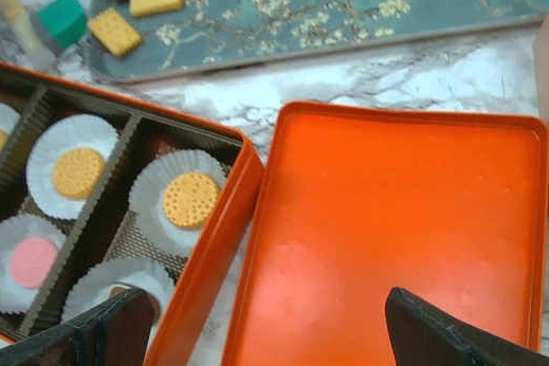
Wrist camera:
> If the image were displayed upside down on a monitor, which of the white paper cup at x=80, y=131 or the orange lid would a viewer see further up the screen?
The orange lid.
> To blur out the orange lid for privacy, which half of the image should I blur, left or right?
Right.
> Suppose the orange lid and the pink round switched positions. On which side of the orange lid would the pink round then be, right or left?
Right.
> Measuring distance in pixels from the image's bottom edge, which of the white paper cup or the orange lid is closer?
The orange lid.
